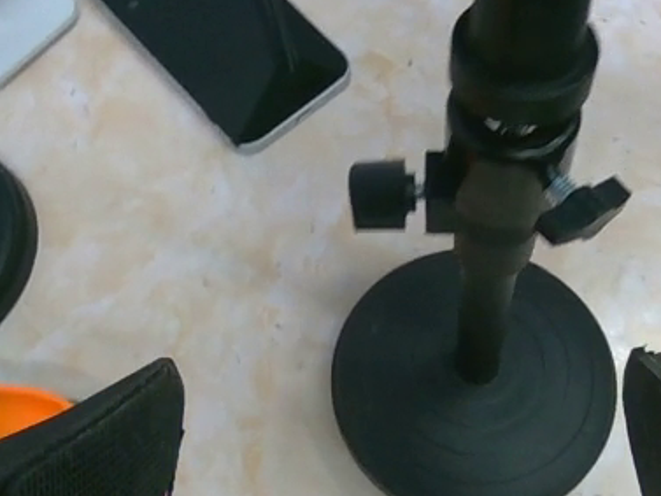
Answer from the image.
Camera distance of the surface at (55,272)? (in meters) That's 0.35 meters.
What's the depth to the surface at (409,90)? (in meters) The depth is 0.37 meters.
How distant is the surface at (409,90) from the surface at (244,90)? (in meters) Around 0.08 meters, point to point.
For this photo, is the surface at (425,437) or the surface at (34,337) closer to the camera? Looks like the surface at (425,437).
